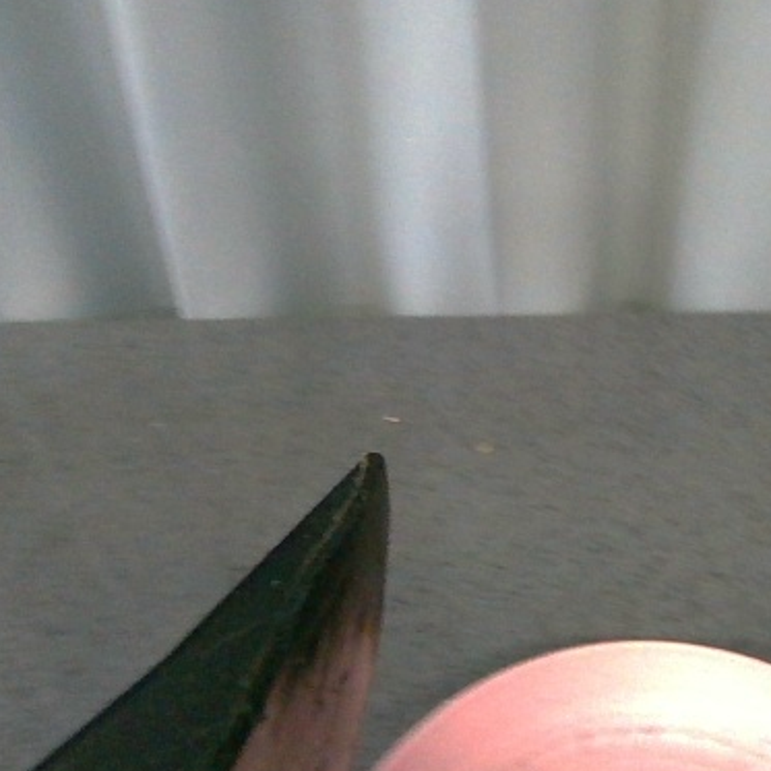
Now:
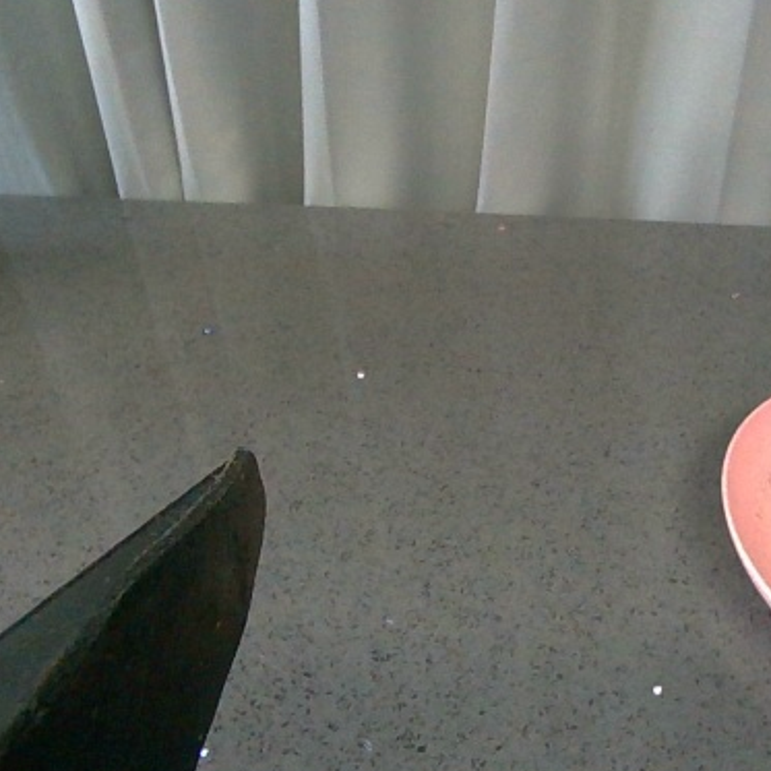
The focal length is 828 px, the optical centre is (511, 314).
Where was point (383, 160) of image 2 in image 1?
[35, 264]
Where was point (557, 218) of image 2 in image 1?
[287, 321]
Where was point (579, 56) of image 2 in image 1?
[262, 113]
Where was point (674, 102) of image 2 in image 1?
[405, 166]
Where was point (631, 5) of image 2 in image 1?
[322, 36]
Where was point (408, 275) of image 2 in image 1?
[35, 446]
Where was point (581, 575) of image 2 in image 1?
out of view
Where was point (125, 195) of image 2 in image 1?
out of view
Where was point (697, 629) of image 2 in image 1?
out of view
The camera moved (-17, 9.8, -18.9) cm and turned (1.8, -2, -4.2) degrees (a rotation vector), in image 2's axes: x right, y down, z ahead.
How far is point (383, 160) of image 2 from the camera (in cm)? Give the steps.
In image 1: (35, 264)
Lens distortion: small
Corrected for the turn = (35, 264) rotated by (-1.8, 2, 4.2) degrees = (77, 258)
Disparity in x = 77 - 383 = -306 px
Pixels from centre = 77 - 511 = -434 px
Depth = (focal length × move right - pixels from centre × move ahead) / disparity = (828 × (-17) - (-434) × (-18.9)) / (-306) = (-14076 - 8202.6) / (-306) = -22278.6 / (-306) = 72.8 cm
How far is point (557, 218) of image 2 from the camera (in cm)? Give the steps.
In image 1: (287, 321)
Lens distortion: small
Corrected for the turn = (287, 321) rotated by (-1.8, 2, 4.2) degrees = (317, 332)
Disparity in x = 317 - 557 = -240 px
Pixels from centre = 317 - 511 = -194 px
Depth = (focal length × move right - pixels from centre × move ahead) / disparity = (828 × (-17) - (-194) × (-18.9)) / (-240) = (-14076 - 3666.6) / (-240) = -17742.6 / (-240) = 73.9 cm
